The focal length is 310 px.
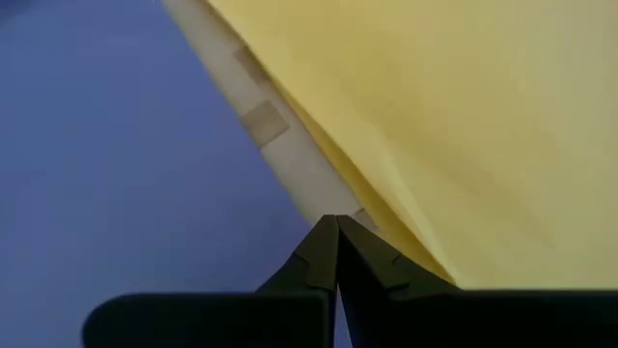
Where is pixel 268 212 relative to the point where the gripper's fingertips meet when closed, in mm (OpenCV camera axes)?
(-27, -5, 13)

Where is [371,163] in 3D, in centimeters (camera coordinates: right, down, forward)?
(2.6, -0.6, 13.5)

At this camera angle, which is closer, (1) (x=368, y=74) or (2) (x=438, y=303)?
(2) (x=438, y=303)

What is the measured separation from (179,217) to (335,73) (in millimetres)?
88

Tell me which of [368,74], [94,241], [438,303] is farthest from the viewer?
[368,74]

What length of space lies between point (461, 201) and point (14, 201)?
0.178 m

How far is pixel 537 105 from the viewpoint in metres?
0.139

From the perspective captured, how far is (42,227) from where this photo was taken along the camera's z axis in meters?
0.117

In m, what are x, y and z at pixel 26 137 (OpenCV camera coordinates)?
(-0.115, -0.016, 0.125)

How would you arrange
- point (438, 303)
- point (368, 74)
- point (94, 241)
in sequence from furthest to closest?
point (368, 74) → point (94, 241) → point (438, 303)

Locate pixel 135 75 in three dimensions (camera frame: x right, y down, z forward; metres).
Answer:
(-0.075, -0.043, 0.133)

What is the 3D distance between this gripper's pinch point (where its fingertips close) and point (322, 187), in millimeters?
27

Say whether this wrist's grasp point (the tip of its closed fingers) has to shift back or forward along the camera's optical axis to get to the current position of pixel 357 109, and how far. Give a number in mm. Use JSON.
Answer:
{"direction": "forward", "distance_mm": 26}

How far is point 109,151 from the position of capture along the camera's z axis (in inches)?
4.94

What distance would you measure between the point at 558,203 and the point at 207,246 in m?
0.149

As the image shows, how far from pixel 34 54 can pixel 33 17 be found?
1.8 cm

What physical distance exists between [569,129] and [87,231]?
206 mm

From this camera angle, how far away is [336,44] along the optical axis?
140 mm

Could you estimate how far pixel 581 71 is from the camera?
14.3cm

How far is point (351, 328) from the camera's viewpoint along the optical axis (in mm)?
86

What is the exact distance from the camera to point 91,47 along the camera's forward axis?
13.5cm

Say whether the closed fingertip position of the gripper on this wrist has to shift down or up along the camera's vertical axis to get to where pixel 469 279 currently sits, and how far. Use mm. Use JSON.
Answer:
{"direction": "down", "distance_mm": 22}

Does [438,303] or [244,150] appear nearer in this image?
[438,303]

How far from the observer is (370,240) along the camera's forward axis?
8.4 centimetres

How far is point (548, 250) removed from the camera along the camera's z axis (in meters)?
0.130

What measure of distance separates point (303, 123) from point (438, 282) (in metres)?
0.087

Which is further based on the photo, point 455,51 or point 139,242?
point 455,51
